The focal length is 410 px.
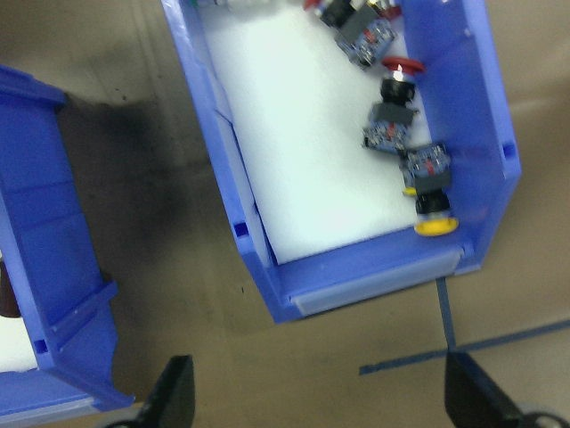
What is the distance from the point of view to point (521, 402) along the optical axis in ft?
1.498

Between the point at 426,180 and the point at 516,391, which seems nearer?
the point at 426,180

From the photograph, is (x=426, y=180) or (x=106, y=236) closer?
(x=426, y=180)

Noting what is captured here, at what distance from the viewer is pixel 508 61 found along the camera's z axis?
399 millimetres

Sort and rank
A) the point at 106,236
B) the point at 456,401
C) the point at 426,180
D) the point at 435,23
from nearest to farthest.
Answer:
the point at 456,401 → the point at 435,23 → the point at 426,180 → the point at 106,236

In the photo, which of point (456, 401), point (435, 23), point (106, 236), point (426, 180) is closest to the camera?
point (456, 401)

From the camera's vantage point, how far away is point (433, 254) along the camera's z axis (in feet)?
1.172

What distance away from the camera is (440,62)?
0.327 meters

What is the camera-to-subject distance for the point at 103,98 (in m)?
0.394

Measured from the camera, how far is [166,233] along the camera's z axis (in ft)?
1.361

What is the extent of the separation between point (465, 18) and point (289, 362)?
0.353 metres

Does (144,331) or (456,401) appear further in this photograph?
(144,331)

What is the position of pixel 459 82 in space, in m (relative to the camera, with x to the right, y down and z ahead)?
(0.128, -0.098, 0.308)

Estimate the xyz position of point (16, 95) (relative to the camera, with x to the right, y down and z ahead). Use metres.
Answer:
(-0.213, -0.092, 0.321)

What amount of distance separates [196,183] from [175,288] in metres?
0.111

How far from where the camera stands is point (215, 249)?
41.9cm

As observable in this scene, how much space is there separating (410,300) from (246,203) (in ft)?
0.734

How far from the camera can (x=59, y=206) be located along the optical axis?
36.3cm

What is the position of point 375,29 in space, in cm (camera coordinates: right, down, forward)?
(7.2, -15.2, 34.2)

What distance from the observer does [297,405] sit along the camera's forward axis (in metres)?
0.447

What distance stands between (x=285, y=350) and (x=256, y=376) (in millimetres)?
43

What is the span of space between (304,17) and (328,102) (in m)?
0.078

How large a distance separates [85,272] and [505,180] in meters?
0.361
